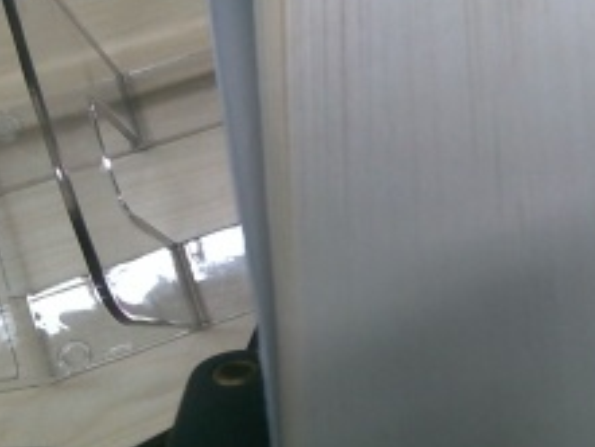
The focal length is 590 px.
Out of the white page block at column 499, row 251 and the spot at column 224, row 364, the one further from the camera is the spot at column 224, row 364.
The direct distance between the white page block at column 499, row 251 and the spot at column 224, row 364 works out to five centimetres.
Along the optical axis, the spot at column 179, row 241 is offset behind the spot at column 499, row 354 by twenty-six centimetres.
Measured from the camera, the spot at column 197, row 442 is seven centimetres away.
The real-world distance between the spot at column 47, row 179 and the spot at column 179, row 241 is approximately eight centimetres.
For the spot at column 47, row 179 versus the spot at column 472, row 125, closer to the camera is the spot at column 472, row 125.
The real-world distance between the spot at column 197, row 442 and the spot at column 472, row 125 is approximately five centimetres.
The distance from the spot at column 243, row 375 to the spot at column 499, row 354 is four centimetres.
